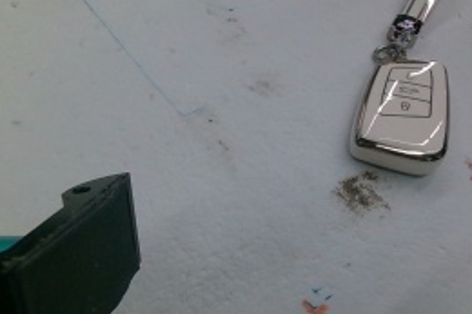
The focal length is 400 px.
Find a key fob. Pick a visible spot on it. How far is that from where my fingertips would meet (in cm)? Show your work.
Where the fingertips would meet: pixel (318, 195), depth ≈ 11.4 cm
Key fob: pixel (398, 140), depth ≈ 16.7 cm
Forward = object depth − fingertip depth = 16.7 − 11.4 = 5.3 cm
Right of the fingertips ≈ 3.8 cm
Down from the fingertips ≈ -1.9 cm
Total distance = √(forward² + right² + down²) = √(5.3² + 3.8² + (-1.9)²) = 6.8 cm
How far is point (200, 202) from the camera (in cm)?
16.0
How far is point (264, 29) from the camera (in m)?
0.223
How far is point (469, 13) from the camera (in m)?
0.250
